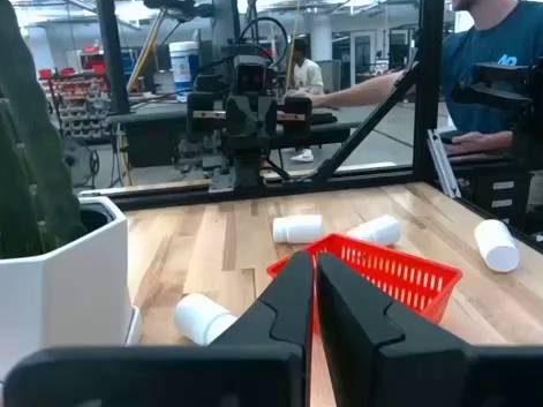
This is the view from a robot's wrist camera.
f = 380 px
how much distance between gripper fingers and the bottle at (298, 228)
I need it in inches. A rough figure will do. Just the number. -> 16
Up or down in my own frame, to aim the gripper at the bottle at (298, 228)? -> down
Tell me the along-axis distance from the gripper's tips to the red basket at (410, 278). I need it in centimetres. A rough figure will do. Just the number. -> 23
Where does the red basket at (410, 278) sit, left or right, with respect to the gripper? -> right
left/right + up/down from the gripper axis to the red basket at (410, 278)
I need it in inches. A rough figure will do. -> right by 5 / down by 6
